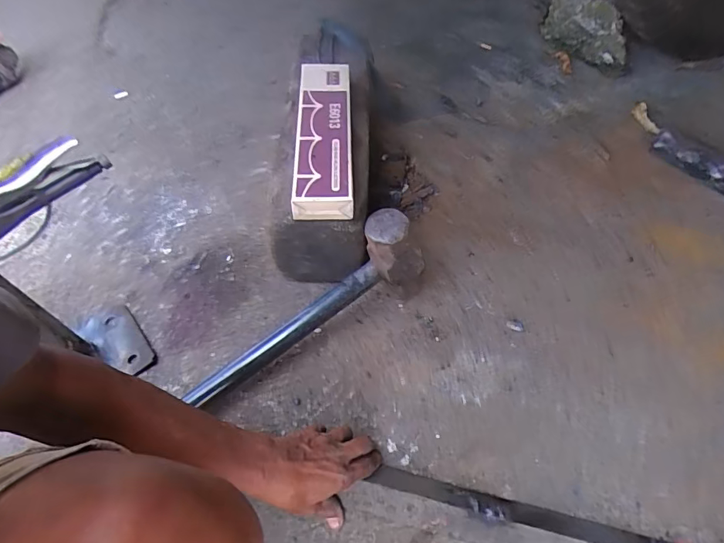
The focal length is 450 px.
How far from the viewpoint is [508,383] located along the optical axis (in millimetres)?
640

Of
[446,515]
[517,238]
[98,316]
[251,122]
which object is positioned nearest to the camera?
[446,515]

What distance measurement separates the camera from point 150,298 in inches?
28.26

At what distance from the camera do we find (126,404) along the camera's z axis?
0.420 m

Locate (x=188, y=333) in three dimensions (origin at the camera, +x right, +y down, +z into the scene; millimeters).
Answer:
(-269, 96, 692)

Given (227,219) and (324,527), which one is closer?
(324,527)

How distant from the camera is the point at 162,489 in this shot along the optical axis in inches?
8.71

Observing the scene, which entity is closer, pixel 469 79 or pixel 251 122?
pixel 251 122

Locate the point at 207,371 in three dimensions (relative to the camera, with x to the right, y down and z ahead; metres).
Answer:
(-0.229, 0.148, 0.661)

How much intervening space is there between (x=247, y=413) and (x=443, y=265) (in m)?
0.390

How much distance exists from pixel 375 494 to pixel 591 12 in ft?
4.119

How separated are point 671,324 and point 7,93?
1.456m

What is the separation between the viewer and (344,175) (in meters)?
0.595

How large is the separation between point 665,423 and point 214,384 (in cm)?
61.8

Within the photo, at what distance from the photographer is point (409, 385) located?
63.2cm

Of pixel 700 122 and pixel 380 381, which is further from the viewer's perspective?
pixel 700 122

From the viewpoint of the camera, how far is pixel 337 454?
0.496m

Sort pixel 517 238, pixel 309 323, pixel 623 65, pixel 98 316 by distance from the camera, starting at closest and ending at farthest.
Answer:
pixel 309 323 < pixel 98 316 < pixel 517 238 < pixel 623 65

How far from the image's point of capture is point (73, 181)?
542mm

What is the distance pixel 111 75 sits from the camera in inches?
40.09

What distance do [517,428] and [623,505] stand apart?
0.475ft

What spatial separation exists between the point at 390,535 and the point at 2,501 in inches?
16.27

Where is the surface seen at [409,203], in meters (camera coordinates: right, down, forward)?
(0.087, -0.125, 0.821)
